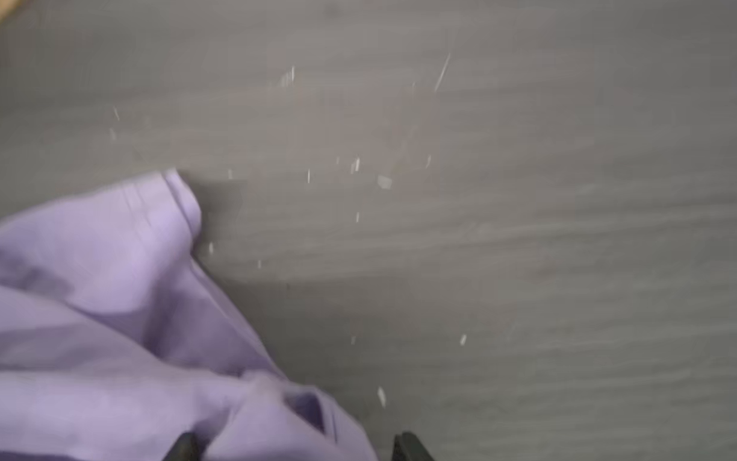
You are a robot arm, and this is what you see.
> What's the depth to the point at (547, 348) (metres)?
Looks like 0.188 metres.
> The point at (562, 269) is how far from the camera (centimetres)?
Around 20.3 centimetres.
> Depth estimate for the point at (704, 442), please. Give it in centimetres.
Somewhere near 17.9 centimetres.
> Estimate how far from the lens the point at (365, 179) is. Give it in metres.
About 0.215 metres from the camera.
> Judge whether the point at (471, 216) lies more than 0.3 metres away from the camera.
No.
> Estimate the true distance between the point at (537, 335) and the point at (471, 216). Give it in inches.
My estimate is 2.3 inches.
